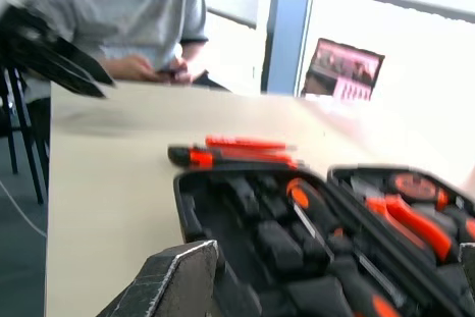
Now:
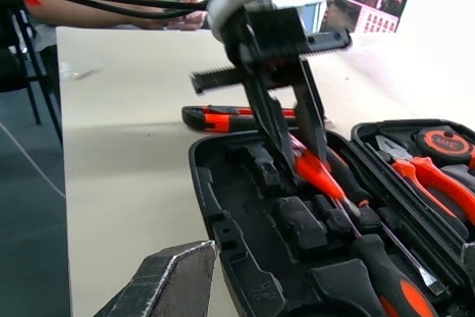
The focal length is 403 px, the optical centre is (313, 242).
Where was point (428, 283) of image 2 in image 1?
[397, 304]
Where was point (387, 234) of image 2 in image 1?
[360, 261]
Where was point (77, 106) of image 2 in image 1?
[67, 142]
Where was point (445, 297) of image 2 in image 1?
[414, 315]
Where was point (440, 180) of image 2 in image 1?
[410, 217]
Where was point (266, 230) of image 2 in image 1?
[245, 253]
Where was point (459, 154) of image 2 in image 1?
[426, 196]
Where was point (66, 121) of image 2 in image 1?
[54, 154]
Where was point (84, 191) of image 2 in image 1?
[67, 215]
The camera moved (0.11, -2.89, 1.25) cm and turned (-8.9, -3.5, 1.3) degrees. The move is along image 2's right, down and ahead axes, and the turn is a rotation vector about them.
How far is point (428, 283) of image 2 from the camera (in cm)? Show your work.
Match in image 1: (397, 304)
Lens distortion: small
Without the rotation = (397, 304) rotated by (8.9, 3.5, -1.3) degrees = (423, 239)
Shift in y = 239 - 283 = -44 px
Pixels from centre = 239 - 242 = -3 px
Depth = (focal length · move down - pixels from centre · move ahead) / shift = (403 · (-2.89) - (-3) · 1.25) / (-44) = (-1164.67 - (-3.75)) / (-44) = -1160.92 / (-44) = 26.4 cm
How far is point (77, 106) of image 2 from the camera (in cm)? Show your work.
Match in image 1: (67, 142)
Lens distortion: too large to triangulate
Estimated depth ≈ 43.0 cm
